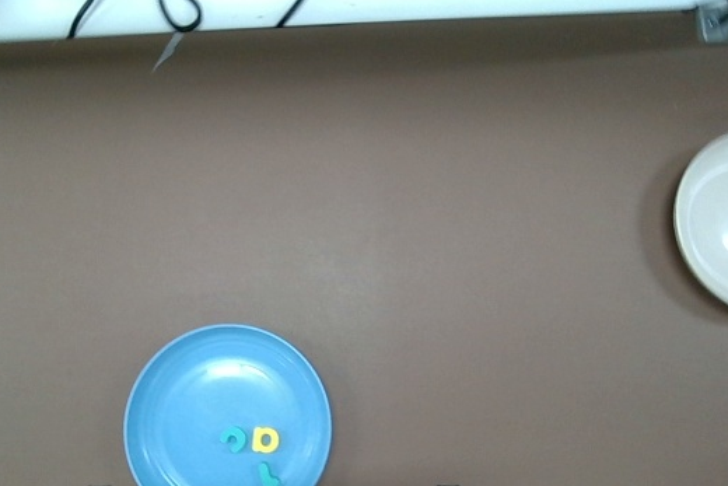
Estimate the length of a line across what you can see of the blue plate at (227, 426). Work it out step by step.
Physical size ≈ 19.7 cm
Edge pixels: (125, 429), (331, 429)
Apparent size = 331 − 125 = 206 px
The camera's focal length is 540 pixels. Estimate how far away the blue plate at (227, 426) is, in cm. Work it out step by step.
Distance = focal length × physical size / apparent size = 540 × 19.7 / 206 = 51.6 cm
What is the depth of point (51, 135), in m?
0.581
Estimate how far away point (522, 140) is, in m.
0.584
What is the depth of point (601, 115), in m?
0.588
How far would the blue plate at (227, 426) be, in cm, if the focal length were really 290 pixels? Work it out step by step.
Distance = focal length × physical size / apparent size = 290 × 19.7 / 206 = 27.7 cm
